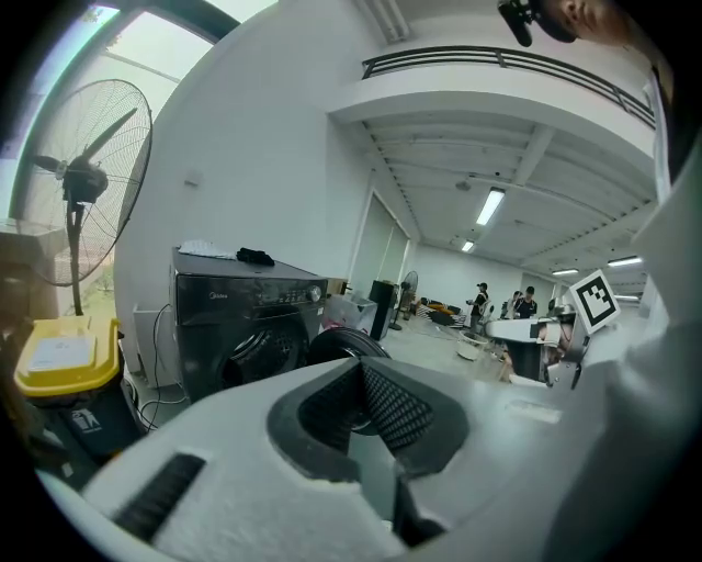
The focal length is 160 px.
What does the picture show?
A fisheye view of a large white room with a dark front-loading washing machine, a big fan, a bin with a yellow lid, and people in the background.

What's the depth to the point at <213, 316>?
Approx. 0.36 m.

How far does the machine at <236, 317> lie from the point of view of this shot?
Approx. 0.42 m.

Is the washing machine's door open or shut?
Open

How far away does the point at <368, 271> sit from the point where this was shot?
Approx. 3.34 m.

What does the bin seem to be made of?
It seems to be made of plastic.

